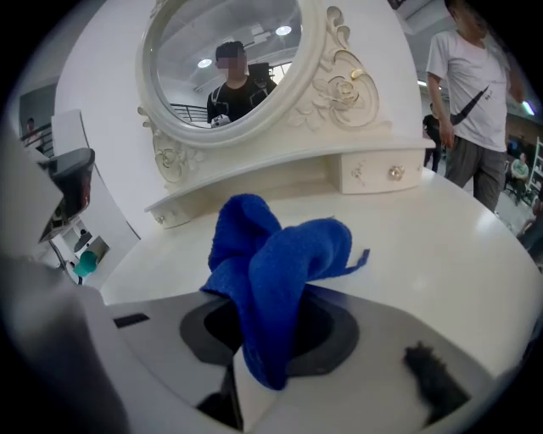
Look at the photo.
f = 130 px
Looking from the camera, how much further away is the small drawer at x=373, y=174 than the cloth at x=273, y=272 (inches)? Roughly is fine.
4
What is the distance between the camera and the point at x=283, y=114 (inches)? Roughly is fine.
9
Of the point at x=383, y=158 and the point at x=343, y=275, which one is farther from the camera?
point at x=383, y=158
the point at x=326, y=299 or the point at x=241, y=242 nearer to camera
point at x=326, y=299
